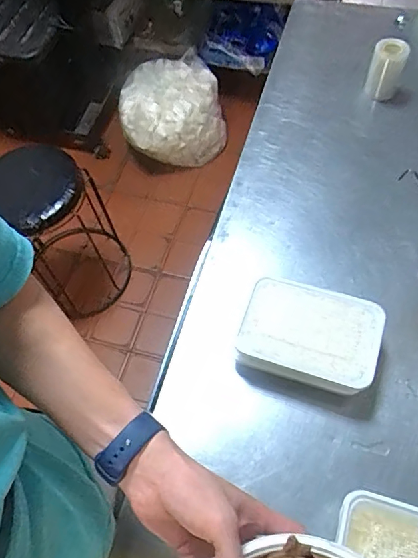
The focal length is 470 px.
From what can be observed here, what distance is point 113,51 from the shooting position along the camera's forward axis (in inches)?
74.12

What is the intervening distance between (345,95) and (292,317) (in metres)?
0.534

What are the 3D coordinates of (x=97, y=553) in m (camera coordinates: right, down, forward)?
(-0.107, 0.263, 0.441)

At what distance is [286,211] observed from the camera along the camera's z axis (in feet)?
2.413

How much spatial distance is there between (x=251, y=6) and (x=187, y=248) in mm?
880

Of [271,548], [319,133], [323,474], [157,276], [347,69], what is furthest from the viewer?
[157,276]

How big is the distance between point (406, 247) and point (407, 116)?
0.993 feet

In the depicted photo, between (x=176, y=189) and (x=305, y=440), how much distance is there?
4.681 feet

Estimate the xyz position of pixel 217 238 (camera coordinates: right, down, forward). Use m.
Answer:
(0.012, -0.062, 0.728)

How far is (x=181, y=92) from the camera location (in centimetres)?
174.4

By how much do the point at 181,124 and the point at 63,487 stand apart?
1.453 meters

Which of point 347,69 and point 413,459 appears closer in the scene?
point 413,459

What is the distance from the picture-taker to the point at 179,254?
1731 mm

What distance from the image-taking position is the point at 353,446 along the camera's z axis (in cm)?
55.2

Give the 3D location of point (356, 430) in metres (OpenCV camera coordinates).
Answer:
(0.179, 0.184, 0.560)

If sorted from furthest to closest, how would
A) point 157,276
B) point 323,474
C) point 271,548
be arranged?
point 157,276 > point 323,474 > point 271,548

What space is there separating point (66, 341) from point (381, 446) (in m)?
0.393

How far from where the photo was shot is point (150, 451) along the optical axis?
0.356 m

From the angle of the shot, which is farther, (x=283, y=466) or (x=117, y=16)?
(x=117, y=16)

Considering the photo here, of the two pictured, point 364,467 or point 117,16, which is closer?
point 364,467

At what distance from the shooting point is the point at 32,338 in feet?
1.233

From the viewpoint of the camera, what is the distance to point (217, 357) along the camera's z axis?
2.431 ft

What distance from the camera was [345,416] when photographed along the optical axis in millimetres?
569
